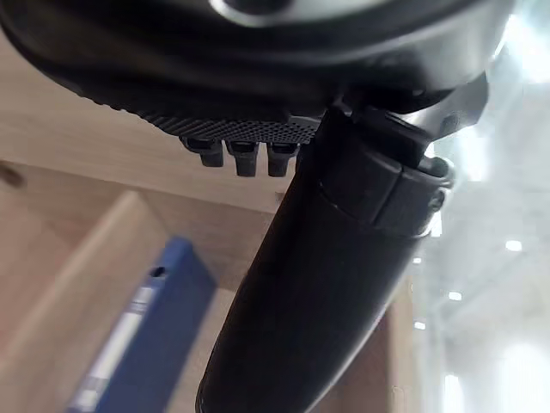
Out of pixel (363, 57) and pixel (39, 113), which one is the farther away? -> pixel (39, 113)
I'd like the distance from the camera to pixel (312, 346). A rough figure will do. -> 0.06 metres
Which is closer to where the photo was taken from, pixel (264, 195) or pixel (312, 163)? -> pixel (312, 163)
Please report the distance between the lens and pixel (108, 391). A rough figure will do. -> 0.31 metres
